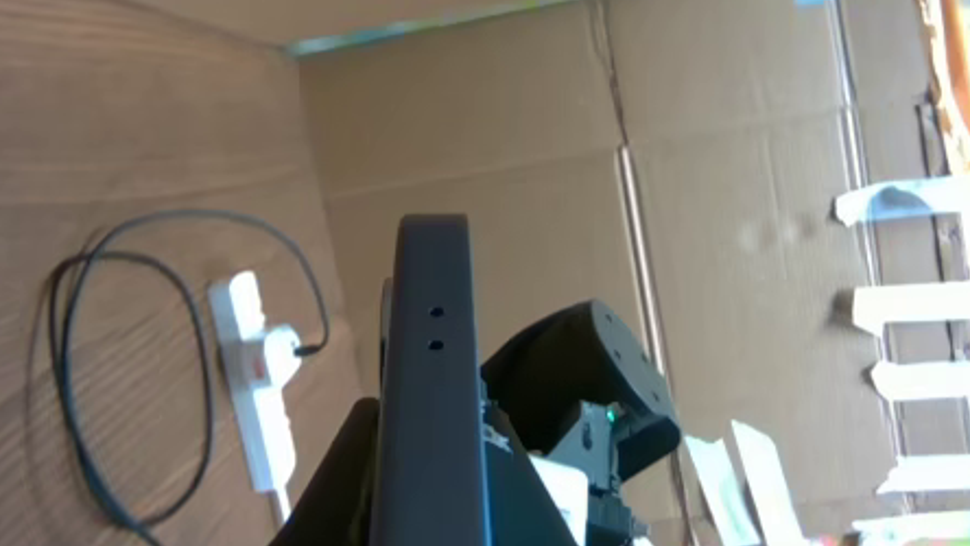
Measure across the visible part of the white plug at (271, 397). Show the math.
Physical size ≈ 20.6 cm
Edges: (242, 272), (290, 474)
Size in the image = sqrt((290 - 242)^2 + (474 - 272)^2) = 208 px
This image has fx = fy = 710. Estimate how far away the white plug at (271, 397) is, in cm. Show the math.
Depth = focal length * physical size / size in the image = 710 * 20.6 / 208 = 70.3 cm
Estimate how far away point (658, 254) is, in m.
1.00
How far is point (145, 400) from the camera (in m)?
0.53
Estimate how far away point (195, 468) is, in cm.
57.9
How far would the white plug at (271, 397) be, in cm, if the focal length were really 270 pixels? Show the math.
Depth = focal length * physical size / size in the image = 270 * 20.6 / 208 = 26.7 cm
